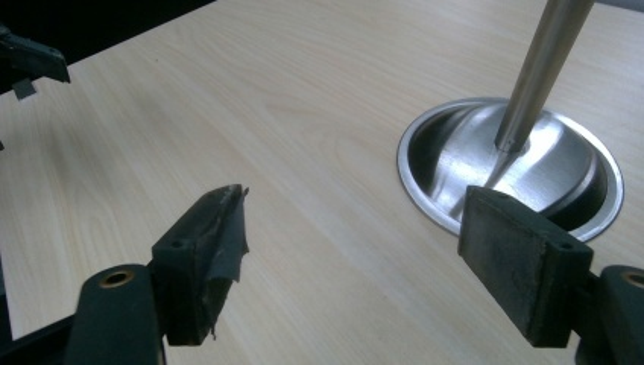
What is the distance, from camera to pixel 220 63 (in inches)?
15.13

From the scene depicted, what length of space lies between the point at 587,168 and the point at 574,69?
127 mm

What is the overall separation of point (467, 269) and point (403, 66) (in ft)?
0.713

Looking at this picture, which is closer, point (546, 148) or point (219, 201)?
point (219, 201)

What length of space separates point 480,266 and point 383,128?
204 millimetres

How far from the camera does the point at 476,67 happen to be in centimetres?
31.6

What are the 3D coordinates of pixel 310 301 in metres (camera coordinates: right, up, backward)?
(-0.007, -0.072, -0.199)

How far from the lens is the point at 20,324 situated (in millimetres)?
215

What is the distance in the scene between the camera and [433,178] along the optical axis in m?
0.235

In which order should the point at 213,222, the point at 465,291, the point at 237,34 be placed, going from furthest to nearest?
the point at 237,34, the point at 465,291, the point at 213,222

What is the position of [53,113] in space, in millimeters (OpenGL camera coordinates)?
(-299, 77, -366)

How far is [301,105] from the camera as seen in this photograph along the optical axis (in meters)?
0.316

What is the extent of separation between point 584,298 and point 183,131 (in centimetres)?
31.9

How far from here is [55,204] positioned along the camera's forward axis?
0.278m

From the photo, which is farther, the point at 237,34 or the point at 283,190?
the point at 237,34

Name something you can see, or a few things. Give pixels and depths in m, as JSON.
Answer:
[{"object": "pole", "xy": [541, 69], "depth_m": 0.171}]

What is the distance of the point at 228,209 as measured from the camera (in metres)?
0.085

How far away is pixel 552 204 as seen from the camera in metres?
0.211
